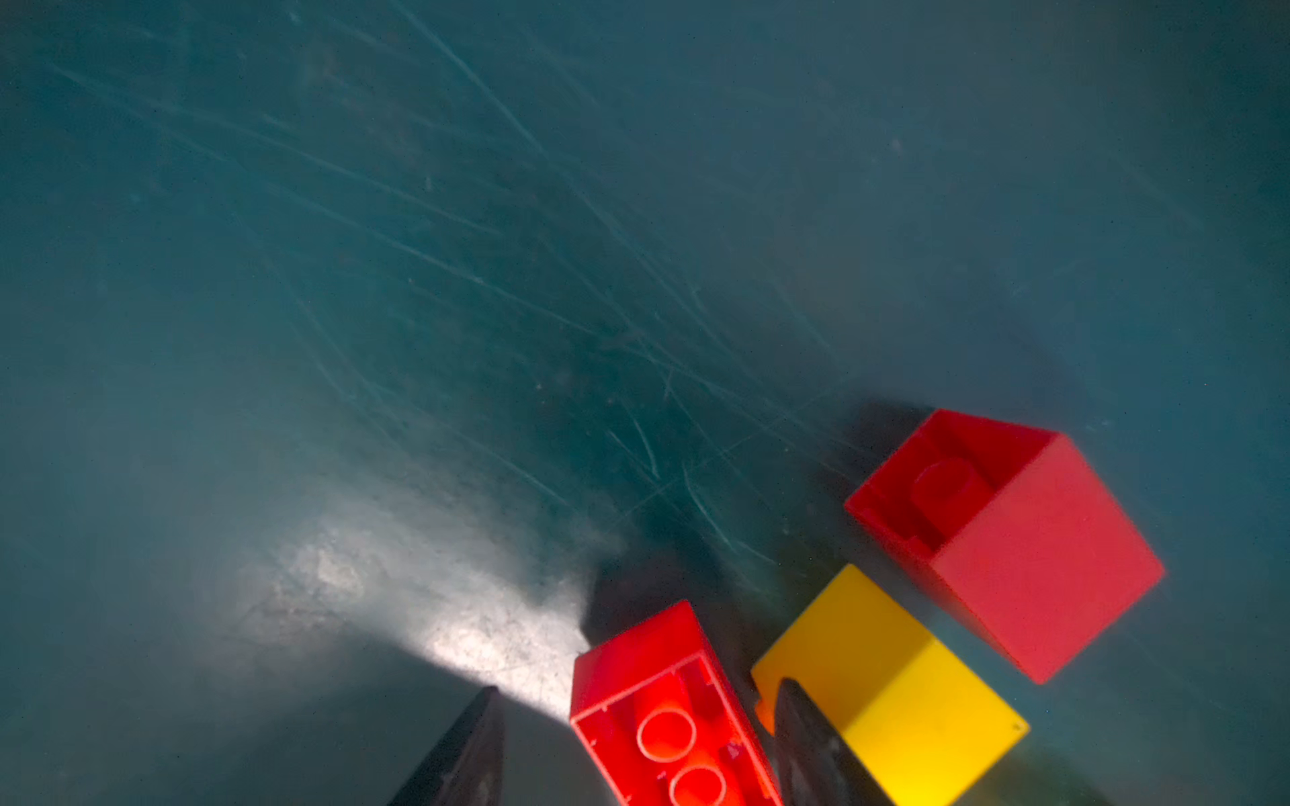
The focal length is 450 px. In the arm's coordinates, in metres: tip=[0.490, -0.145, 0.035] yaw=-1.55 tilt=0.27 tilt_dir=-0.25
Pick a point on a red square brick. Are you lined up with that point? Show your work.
Red square brick: at (1012, 538)
Spot straight below the gripper: (632, 675)
Offset right in the image ≈ 0.068 m
Offset up in the image ≈ 0.035 m
Image right, in the arm's axes = (cos(yaw), sin(yaw)) = (cos(-1.55), sin(-1.55)) = (0.021, -1.000)
Image up, in the arm's axes = (-sin(yaw), cos(yaw)) = (1.000, 0.021)
Move = offset right × image right + offset up × image up = 0.068 × (0.021, -1.000) + 0.035 × (1.000, 0.021) = (0.036, -0.067) m
New position = tip + move = (0.490, -0.145) + (0.036, -0.067) = (0.526, -0.212) m
Length of the move = √(0.036² + (-0.067)²) = 0.076 m
Lined up (within 0.02 m)? 0.076 ≥ 0.02, so no
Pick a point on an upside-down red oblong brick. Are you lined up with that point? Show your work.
Upside-down red oblong brick: at (670, 712)
Spot straight below the gripper: (632, 675)
Offset right in the image ≈ 0.009 m
Offset up in the image ≈ -0.008 m
Image right, in the arm's axes = (cos(yaw), sin(yaw)) = (cos(-1.55), sin(-1.55)) = (0.021, -1.000)
Image up, in the arm's axes = (-sin(yaw), cos(yaw)) = (1.000, 0.021)
Move = offset right × image right + offset up × image up = 0.009 × (0.021, -1.000) + (-0.008) × (1.000, 0.021) = (-0.008, -0.009) m
New position = tip + move = (0.490, -0.145) + (-0.008, -0.009) = (0.482, -0.154) m
Length of the move = √((-0.008)² + (-0.009)²) = 0.012 m
Lined up (within 0.02 m)? 0.012 < 0.02, so yes
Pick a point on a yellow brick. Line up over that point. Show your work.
Yellow brick: at (887, 684)
Spot straight below the gripper: (632, 675)
Offset right in the image ≈ 0.049 m
Offset up in the image ≈ 0.007 m
Image right, in the arm's axes = (cos(yaw), sin(yaw)) = (cos(-1.55), sin(-1.55)) = (0.021, -1.000)
Image up, in the arm's axes = (-sin(yaw), cos(yaw)) = (1.000, 0.021)
Move = offset right × image right + offset up × image up = 0.049 × (0.021, -1.000) + 0.007 × (1.000, 0.021) = (0.008, -0.049) m
New position = tip + move = (0.490, -0.145) + (0.008, -0.049) = (0.498, -0.194) m
Length of the move = √(0.008² + (-0.049)²) = 0.050 m
Lined up before moving (within 0.02 m)? 0.050 ≥ 0.02, so no
